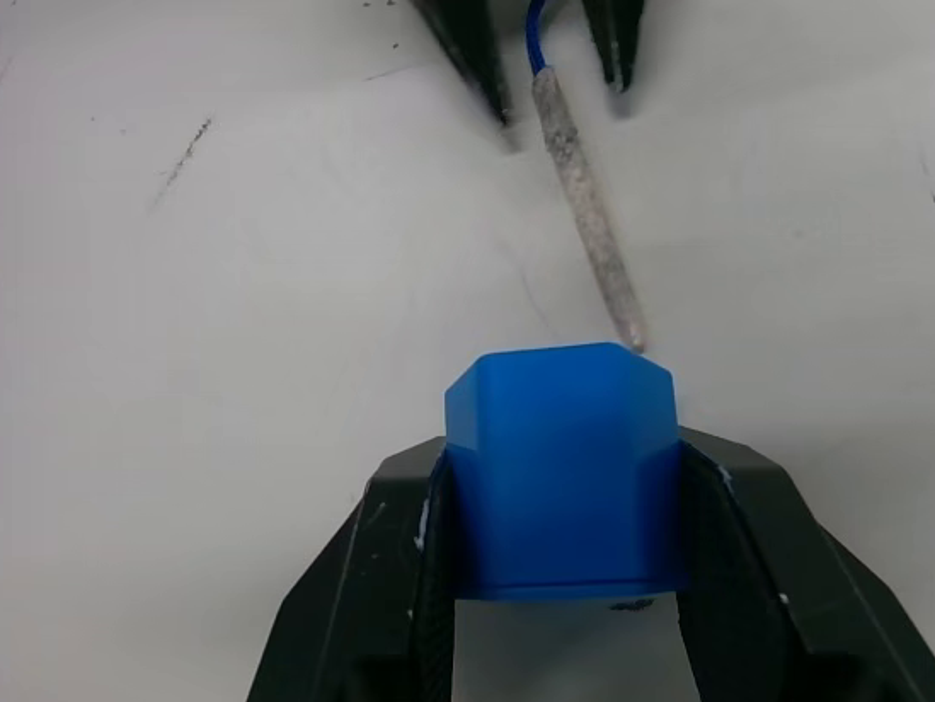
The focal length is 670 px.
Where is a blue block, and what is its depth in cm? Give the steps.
Pixel: (564, 435)
Endpoints: (558, 348), (569, 596)
Span in the image = √((569 - 558)² + (596 - 348)²) = 248 px
Actual span ≈ 2.9 cm
Distance = focal length · actual span / span in the image = 670 · 2.9 / 248 = 7.8 cm
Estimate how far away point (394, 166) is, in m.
0.124
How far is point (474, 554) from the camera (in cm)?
7.9
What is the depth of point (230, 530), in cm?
10.7
